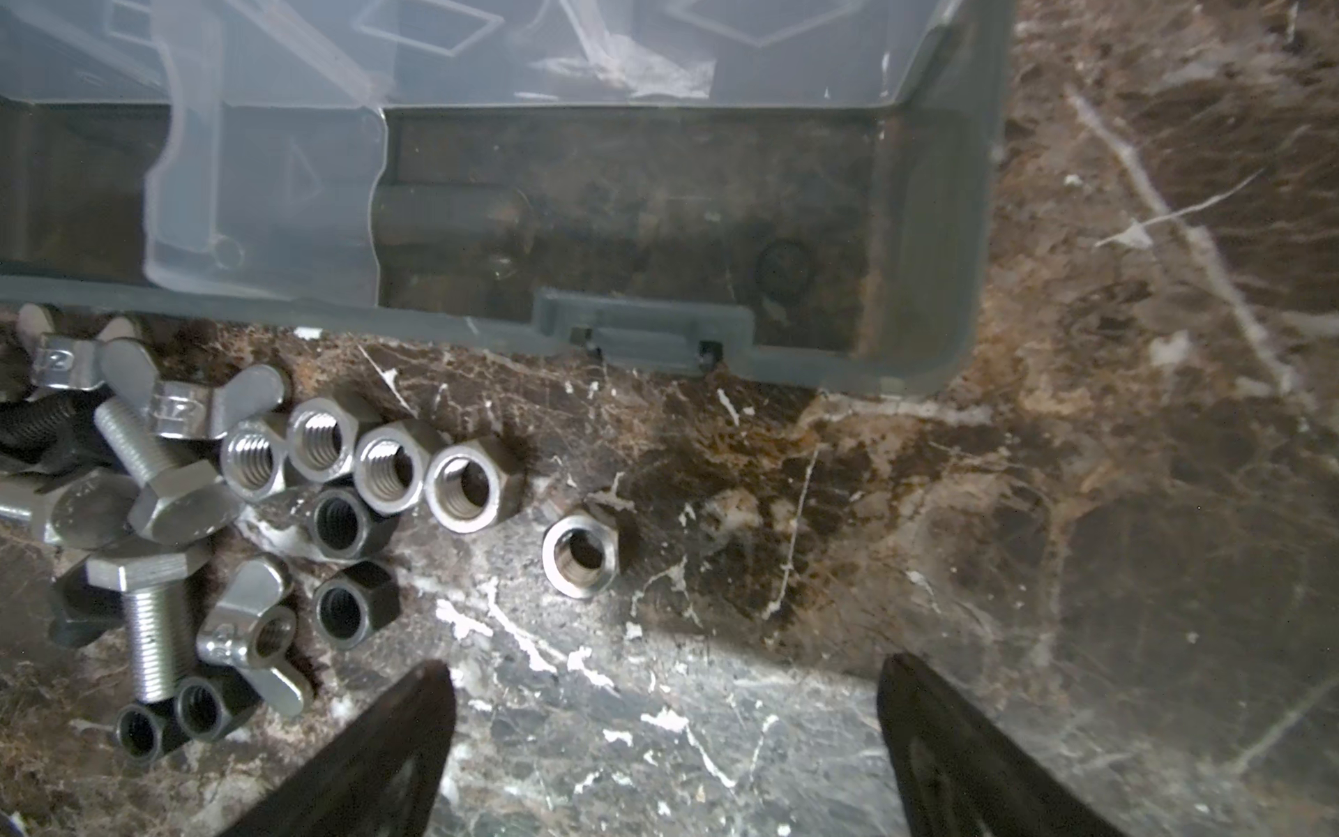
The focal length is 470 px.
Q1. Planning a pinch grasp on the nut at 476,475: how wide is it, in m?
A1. About 0.027 meters.

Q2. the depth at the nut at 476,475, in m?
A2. About 0.142 meters.

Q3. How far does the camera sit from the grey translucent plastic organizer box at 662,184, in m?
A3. About 0.129 meters.

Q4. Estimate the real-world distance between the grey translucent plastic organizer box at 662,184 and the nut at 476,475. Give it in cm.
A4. About 9.6 centimeters.

